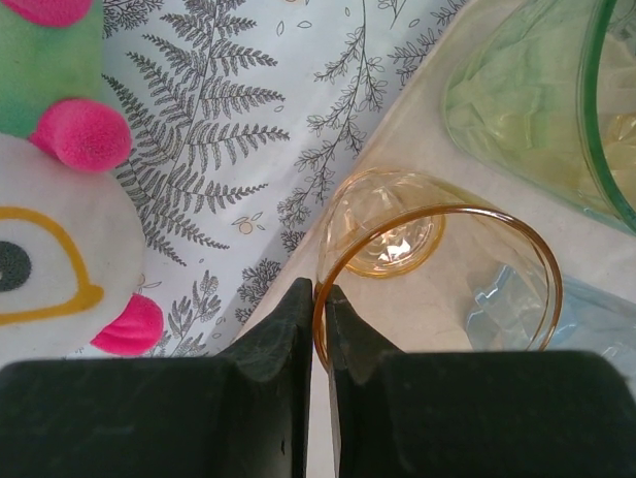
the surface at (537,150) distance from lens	10cm
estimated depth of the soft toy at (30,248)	16cm
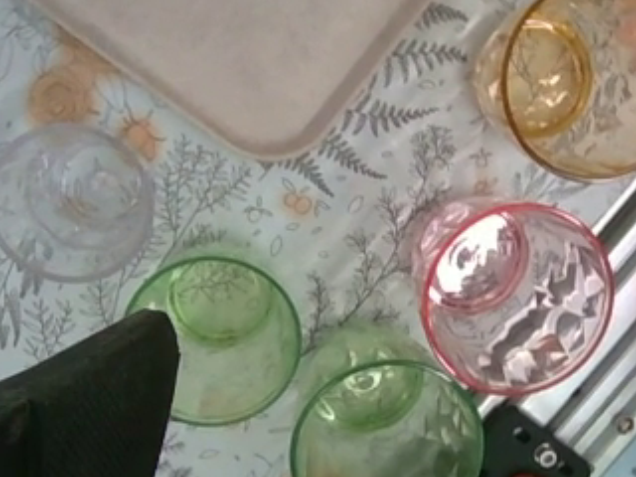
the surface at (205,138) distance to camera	39cm
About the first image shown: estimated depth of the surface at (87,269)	17cm
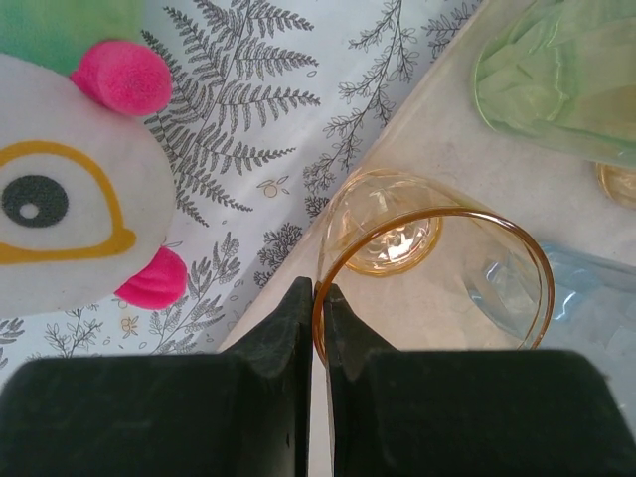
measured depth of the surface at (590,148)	13cm
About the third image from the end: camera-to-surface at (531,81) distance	10cm
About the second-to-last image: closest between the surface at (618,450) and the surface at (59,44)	the surface at (59,44)
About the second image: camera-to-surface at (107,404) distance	12cm
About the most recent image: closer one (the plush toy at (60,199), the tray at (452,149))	the plush toy
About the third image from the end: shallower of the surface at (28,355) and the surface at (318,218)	the surface at (28,355)
